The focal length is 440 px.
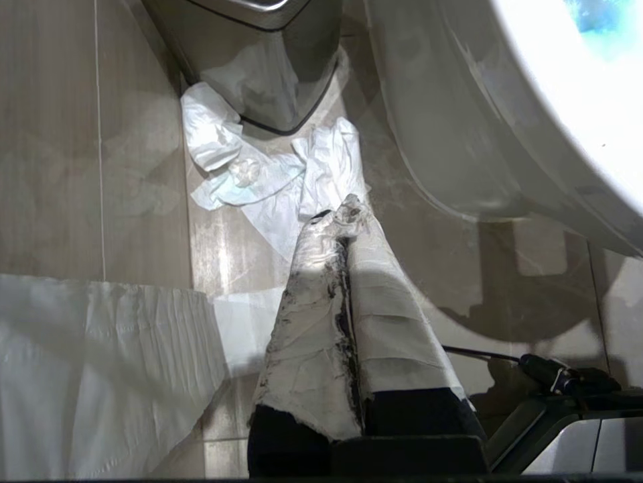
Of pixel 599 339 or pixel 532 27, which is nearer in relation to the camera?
pixel 532 27

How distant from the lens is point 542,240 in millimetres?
700

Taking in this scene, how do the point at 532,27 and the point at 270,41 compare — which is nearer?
the point at 532,27

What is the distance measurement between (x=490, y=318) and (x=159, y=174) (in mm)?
533

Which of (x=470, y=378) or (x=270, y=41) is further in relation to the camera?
(x=470, y=378)

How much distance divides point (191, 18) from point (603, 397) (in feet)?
1.922

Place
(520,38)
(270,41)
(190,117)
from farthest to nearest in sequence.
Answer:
(190,117) > (270,41) > (520,38)

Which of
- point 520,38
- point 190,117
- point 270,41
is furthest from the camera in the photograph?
point 190,117

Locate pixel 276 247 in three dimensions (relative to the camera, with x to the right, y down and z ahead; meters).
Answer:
(-0.072, 0.009, 0.695)

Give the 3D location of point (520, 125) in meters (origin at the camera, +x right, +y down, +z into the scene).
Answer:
(0.096, -0.056, 0.214)

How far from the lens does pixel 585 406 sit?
446 mm

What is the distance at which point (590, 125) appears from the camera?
0.626ft

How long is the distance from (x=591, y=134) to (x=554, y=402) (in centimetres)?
36.2

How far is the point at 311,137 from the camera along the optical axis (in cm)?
68.3

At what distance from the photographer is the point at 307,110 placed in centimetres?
66.9

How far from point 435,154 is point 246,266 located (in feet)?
1.081

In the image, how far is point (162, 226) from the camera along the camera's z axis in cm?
57.3

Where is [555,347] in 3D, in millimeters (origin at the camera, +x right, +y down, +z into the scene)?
(359, 163, 678)

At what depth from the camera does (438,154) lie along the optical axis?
1.975ft

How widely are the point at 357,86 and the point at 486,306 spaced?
1.341ft

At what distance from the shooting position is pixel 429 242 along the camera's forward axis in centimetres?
69.7

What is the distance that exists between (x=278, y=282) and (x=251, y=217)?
0.372ft

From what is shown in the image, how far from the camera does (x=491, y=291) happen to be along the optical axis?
2.255ft
